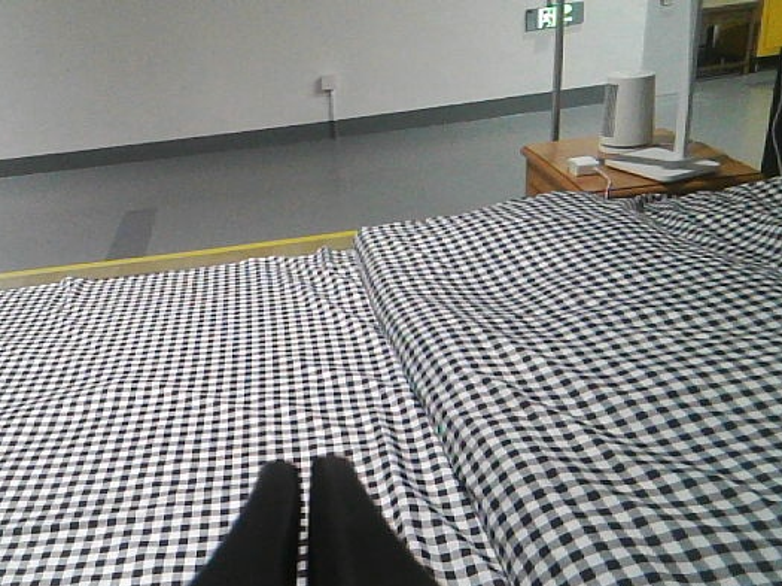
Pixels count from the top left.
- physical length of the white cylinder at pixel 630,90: 0.6 feet
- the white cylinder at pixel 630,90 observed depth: 6.0 feet
